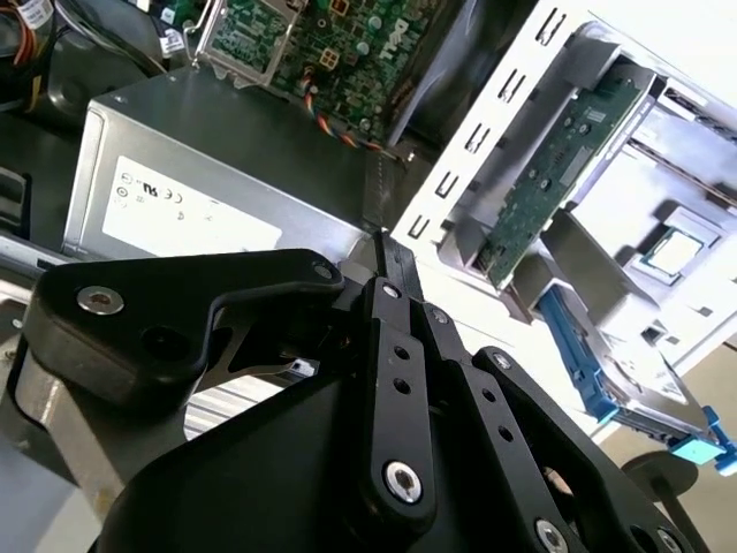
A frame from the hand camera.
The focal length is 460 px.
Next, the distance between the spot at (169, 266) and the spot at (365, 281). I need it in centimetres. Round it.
6 cm

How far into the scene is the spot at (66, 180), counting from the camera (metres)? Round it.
0.31 m

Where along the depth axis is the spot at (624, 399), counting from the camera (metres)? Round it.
0.29 m

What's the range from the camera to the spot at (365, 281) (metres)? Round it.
0.13 m

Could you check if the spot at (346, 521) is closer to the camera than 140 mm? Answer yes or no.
Yes

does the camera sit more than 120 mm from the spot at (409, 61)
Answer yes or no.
Yes

